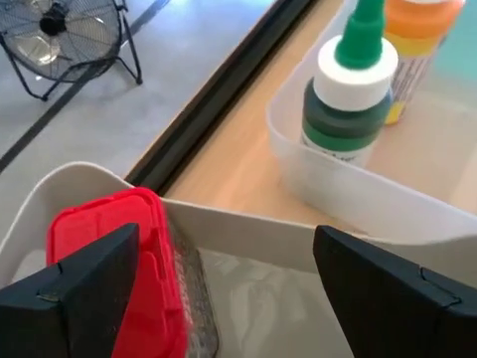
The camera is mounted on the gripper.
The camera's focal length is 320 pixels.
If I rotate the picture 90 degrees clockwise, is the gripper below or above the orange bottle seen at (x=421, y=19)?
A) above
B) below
A
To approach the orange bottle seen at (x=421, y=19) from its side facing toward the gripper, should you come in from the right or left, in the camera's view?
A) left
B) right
A
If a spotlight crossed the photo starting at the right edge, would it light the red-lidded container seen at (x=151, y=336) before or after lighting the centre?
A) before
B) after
B
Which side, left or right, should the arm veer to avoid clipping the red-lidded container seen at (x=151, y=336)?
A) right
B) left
A
